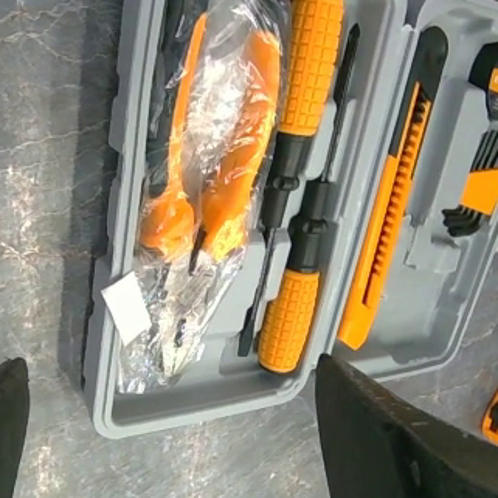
<question>Determine the axial distance between the fingertips and the case near 138,371. Round it. Write numbers in words.</question>
<answer>two inches</answer>
<question>What advance is still needed to bring the fingertips level with the knife near 388,214? Round it. Write numbers in words.</question>
<answer>six inches</answer>
<question>Is the case near 138,371 on the gripper's right or left side?</question>
<answer>left</answer>
<question>Does the knife near 388,214 appear on the left or right relative to the tool tip?</question>
<answer>right</answer>
